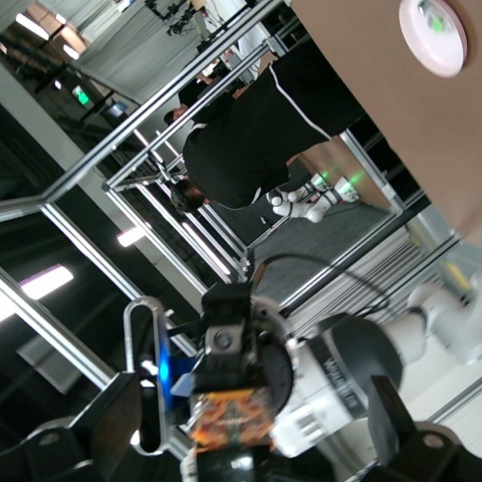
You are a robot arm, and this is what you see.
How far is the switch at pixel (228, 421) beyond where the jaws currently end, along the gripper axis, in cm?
9.3

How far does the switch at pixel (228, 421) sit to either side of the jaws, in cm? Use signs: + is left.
2.6

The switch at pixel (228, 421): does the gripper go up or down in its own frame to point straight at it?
down

